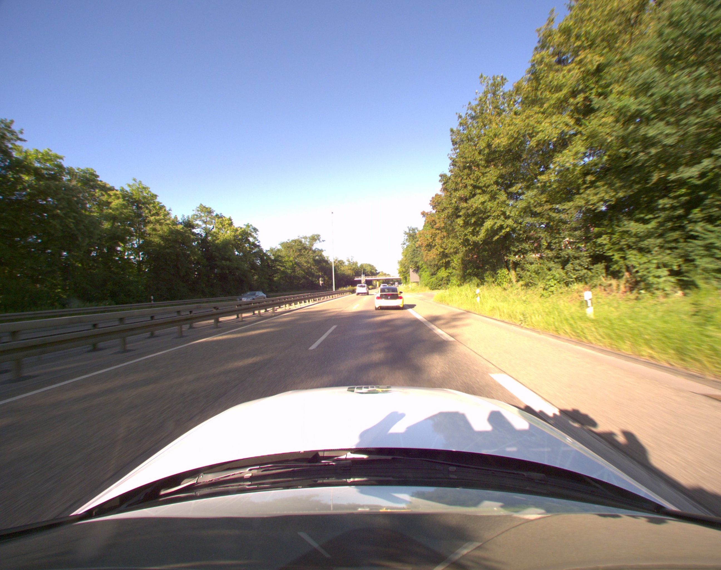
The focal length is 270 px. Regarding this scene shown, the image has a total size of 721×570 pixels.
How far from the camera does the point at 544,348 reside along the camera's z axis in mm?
6269

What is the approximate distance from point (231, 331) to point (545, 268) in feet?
49.5

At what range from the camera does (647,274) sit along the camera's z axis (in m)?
8.25

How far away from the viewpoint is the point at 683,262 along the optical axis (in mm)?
7677

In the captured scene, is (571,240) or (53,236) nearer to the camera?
(571,240)

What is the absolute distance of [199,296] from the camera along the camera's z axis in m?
34.6

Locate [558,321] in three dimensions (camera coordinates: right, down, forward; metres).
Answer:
(5.55, 1.08, 7.75)

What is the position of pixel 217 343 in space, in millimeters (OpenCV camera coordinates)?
(-4170, 1673, 7588)

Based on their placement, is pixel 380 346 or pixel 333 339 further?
pixel 333 339

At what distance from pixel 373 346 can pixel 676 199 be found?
10.3m

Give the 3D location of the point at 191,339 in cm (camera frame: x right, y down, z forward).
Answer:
(-543, 172, 841)

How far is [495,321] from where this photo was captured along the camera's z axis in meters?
11.0

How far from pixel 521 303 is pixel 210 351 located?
11.4 metres

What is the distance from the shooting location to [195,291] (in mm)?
34609

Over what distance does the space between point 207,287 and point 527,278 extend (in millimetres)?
37519

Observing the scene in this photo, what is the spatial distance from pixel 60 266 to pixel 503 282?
1193 inches

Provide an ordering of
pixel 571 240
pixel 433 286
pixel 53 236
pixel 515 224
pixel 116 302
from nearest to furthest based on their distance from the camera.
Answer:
1. pixel 571 240
2. pixel 515 224
3. pixel 53 236
4. pixel 116 302
5. pixel 433 286

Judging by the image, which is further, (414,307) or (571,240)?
(414,307)

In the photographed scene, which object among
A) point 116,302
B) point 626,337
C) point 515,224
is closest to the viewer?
point 626,337

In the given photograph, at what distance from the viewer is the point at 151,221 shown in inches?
1095

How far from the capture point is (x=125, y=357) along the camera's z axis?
20.4ft

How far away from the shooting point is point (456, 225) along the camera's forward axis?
56.8 ft

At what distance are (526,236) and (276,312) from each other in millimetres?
15892
